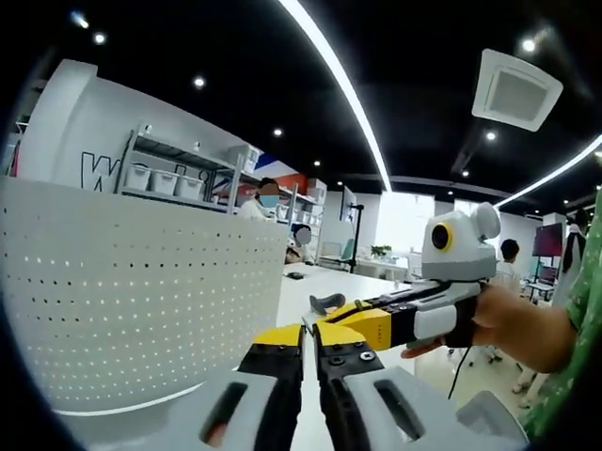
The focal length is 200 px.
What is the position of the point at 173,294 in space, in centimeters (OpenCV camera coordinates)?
(-20.5, 10.0, 24.7)

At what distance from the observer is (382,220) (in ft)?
17.485

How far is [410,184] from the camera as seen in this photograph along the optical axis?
16.145 feet

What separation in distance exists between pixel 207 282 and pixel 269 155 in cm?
410.7

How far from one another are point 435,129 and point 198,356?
3.542 metres

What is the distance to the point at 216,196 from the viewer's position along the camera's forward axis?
245.9 cm

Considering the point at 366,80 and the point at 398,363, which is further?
the point at 366,80

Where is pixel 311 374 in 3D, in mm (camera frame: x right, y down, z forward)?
(15, 371, 414)

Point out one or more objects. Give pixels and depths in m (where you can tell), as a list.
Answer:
- white perforated mounting plate (133,291)
- hook (327,303): 0.888 m

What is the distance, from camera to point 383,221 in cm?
531.7

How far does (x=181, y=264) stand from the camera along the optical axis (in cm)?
25.9

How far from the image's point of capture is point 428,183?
4.184 metres

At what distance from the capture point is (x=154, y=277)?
219 mm

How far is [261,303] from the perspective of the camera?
0.447 meters

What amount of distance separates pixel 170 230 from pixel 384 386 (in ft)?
0.975

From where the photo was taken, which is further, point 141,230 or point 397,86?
point 397,86

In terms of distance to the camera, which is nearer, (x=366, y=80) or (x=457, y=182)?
(x=366, y=80)

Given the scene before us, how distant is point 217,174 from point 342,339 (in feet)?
10.688
